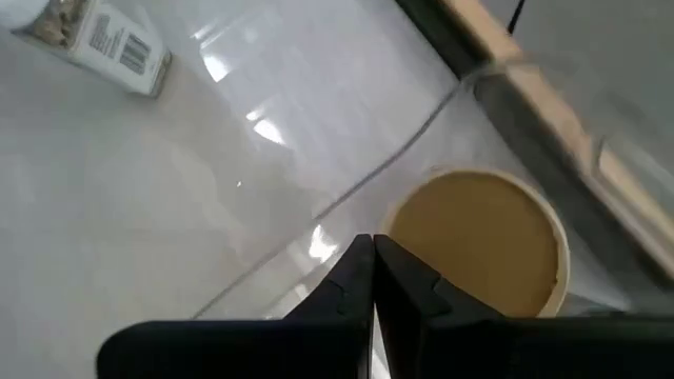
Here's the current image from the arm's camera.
Distance of the tan lid from camera < 70 millimeters? Yes or no?
No.
What's the distance to the surface at x=87, y=267 from the camera position? (Unit: millimeters)
274 millimeters.
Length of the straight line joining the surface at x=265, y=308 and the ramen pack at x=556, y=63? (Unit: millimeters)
I don't see the ramen pack anywhere in the frame.
